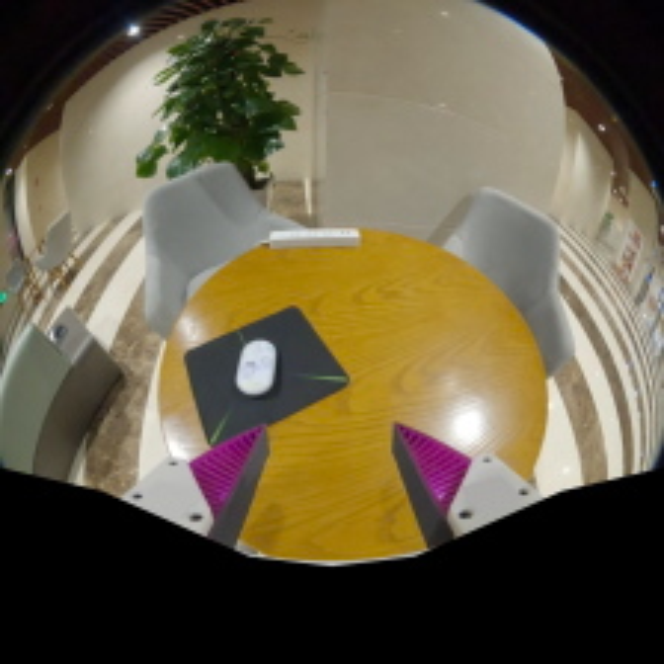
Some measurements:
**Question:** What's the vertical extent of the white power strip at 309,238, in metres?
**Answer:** It stands 0.029 m high.

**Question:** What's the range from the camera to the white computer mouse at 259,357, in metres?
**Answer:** Estimated at 0.407 m.

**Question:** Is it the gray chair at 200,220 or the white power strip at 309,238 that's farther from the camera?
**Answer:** Probably the gray chair.

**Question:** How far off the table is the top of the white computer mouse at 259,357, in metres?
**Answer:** It reaches 0.030 m.

